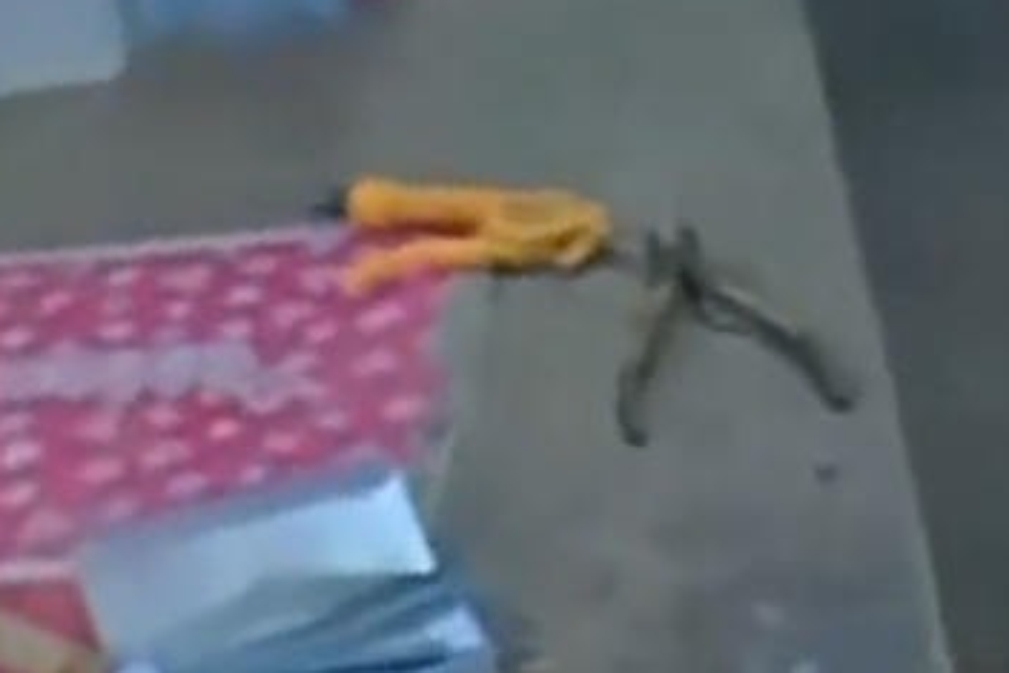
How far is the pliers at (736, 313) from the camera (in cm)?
94.9
